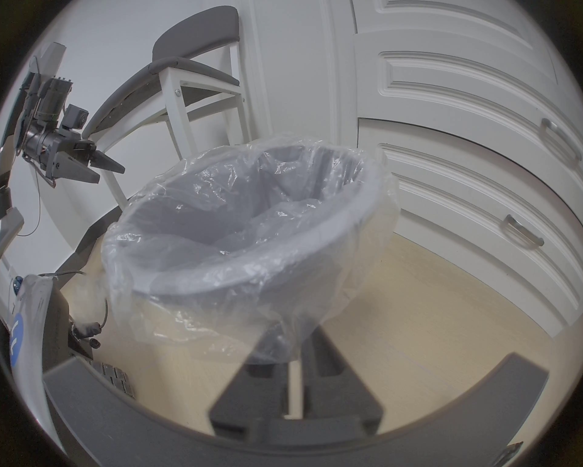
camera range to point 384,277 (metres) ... 0.289
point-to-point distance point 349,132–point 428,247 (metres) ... 0.335
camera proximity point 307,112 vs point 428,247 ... point 428,247
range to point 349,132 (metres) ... 0.320
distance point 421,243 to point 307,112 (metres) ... 0.451
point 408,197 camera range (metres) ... 0.293
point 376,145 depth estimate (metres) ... 0.291
